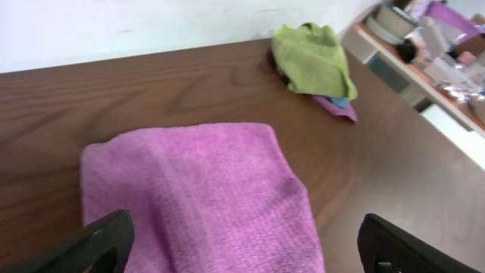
For the fingers to point straight at the green cloth @ [311, 58], how much horizontal and vertical travel is needed?
122 millimeters to the right, 3 millimeters up.
How far away is the purple cloth @ [202, 180] from the hand's fingertips?
184 millimeters.
How far is it, along the gripper's heading, from the fingertips to the green cloth @ [311, 58]?
401 millimeters.
